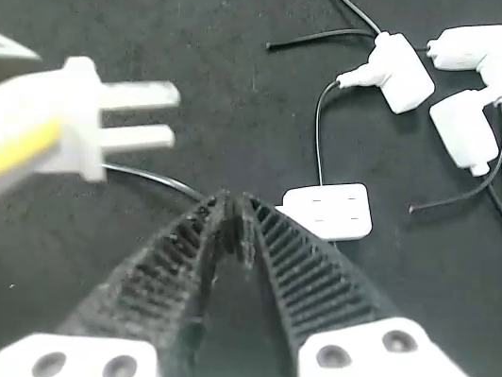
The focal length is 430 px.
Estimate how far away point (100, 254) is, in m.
0.242
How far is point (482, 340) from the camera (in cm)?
26.7
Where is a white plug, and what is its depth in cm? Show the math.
Position in the image: (393, 68)
Endpoints: (368, 57), (417, 106)
Size in pixels = √((417 - 368)² + (106 - 57)²) = 69 px
Physical size ≈ 5.0 cm
Depth = focal length × physical size / size in pixels = 430 × 5.0 / 69 = 31.2 cm
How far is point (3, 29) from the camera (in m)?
0.279
